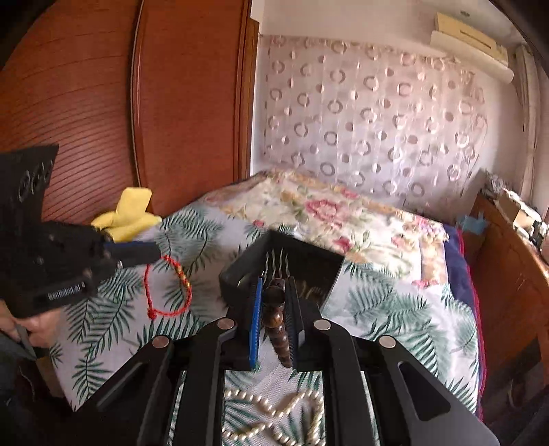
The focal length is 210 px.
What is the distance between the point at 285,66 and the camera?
166.2cm

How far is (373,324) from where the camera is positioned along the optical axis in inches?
9.99

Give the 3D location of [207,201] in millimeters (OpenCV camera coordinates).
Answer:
(-323, -147, 997)

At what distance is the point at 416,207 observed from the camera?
171.5 centimetres

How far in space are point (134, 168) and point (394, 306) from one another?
3.375 feet

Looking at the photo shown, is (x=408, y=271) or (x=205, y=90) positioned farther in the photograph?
(x=205, y=90)

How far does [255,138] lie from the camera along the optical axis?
224.2 cm

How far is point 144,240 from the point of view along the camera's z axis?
14.93 inches

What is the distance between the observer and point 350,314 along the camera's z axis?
10.65 inches

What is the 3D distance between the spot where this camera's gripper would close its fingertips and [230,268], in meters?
0.15

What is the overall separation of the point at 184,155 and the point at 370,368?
113.5cm

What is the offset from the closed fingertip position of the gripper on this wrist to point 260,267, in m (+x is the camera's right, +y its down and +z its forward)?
(-0.022, 0.020, 0.203)

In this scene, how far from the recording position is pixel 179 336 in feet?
0.74

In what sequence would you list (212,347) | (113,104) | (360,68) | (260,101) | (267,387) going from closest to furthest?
1. (212,347)
2. (267,387)
3. (113,104)
4. (360,68)
5. (260,101)

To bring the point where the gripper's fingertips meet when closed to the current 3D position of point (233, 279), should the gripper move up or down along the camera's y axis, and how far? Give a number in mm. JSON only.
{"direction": "down", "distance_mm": 28}

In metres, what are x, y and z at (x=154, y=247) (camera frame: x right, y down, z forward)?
(-0.102, 0.014, 0.162)

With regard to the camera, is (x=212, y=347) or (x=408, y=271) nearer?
(x=212, y=347)

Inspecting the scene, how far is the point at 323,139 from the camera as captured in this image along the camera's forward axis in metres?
1.90

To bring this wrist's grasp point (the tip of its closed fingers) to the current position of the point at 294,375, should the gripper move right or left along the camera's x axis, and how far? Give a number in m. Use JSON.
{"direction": "right", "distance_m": 0.023}

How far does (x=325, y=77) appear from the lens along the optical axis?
1.56 meters

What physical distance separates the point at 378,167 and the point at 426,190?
526mm

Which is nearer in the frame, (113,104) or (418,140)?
(113,104)

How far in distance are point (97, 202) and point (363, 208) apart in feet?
4.60

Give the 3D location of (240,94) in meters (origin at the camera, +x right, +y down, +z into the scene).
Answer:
(-0.211, -0.861, 1.116)

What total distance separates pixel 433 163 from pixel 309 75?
1.44 m

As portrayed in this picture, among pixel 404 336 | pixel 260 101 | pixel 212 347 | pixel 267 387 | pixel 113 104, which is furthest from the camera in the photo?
pixel 260 101

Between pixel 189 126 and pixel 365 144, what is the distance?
1543 millimetres
